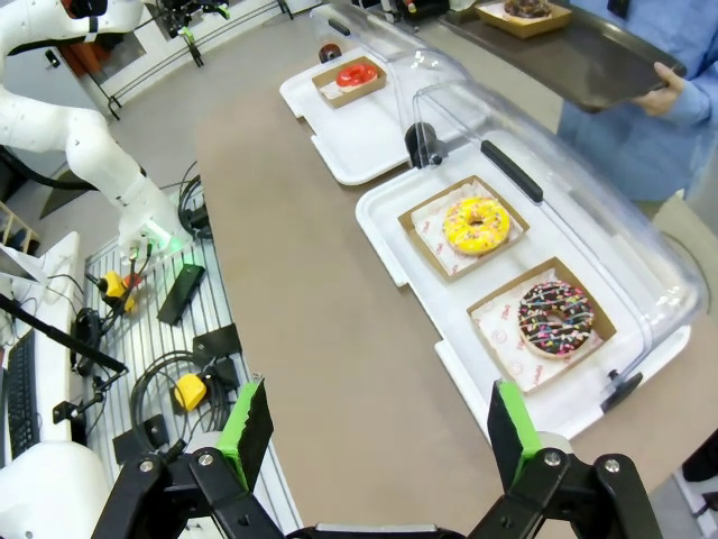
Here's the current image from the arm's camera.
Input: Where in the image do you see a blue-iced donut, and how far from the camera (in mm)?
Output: The camera can't see the blue-iced donut from here.
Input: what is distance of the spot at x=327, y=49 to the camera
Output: 885 mm
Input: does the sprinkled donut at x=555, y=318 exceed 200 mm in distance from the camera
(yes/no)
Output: yes
